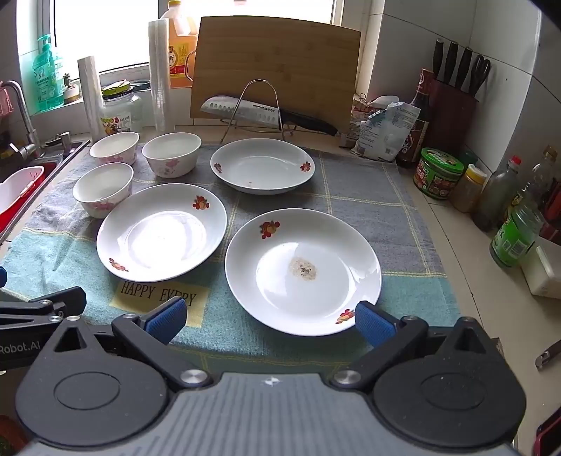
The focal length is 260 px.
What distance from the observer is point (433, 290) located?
0.309 meters

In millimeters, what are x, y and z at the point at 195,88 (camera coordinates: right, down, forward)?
(-169, -334, 486)

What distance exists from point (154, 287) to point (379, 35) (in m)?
0.672

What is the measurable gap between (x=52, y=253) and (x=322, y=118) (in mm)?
571

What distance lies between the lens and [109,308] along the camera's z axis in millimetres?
255

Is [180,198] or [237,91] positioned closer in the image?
[180,198]

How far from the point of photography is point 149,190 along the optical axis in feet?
1.195

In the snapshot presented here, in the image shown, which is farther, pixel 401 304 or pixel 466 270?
pixel 466 270

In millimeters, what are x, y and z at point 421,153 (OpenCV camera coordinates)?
(313, -182, 459)

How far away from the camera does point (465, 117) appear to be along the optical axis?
0.428 metres

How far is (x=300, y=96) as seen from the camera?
1.611 feet

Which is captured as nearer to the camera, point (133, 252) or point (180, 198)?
point (133, 252)

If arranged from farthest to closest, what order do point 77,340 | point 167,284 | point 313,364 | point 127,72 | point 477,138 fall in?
point 127,72 > point 477,138 > point 167,284 > point 313,364 > point 77,340

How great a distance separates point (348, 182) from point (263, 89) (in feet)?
0.862

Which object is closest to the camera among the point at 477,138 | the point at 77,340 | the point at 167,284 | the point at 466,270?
the point at 77,340

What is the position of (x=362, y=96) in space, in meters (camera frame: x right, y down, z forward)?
(0.223, -0.357, 0.552)

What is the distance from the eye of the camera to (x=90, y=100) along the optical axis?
0.476m

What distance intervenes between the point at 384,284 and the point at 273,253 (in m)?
0.150

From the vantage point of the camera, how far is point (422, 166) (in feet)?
1.527

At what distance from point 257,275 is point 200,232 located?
10.3 centimetres

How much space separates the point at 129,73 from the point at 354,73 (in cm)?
64.8

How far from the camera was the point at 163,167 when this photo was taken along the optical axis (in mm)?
401

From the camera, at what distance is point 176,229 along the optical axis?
1.134ft
